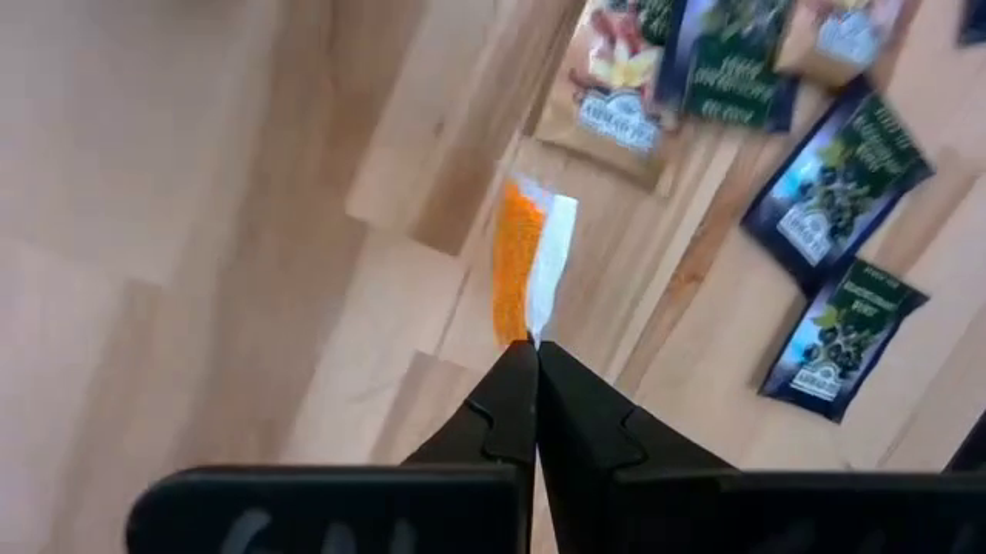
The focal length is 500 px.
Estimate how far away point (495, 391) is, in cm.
8.0
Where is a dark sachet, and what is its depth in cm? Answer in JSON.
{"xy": [865, 302], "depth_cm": 23.4}
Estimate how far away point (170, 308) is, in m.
0.171
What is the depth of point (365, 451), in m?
0.204
